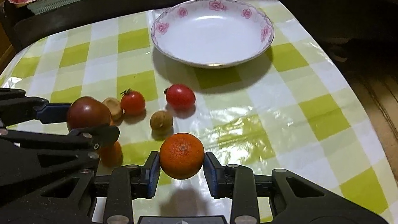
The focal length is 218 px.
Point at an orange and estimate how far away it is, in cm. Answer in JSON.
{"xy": [181, 156], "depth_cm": 13.3}
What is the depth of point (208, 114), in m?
0.250
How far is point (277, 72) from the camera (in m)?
0.276
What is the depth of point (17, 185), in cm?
6.6
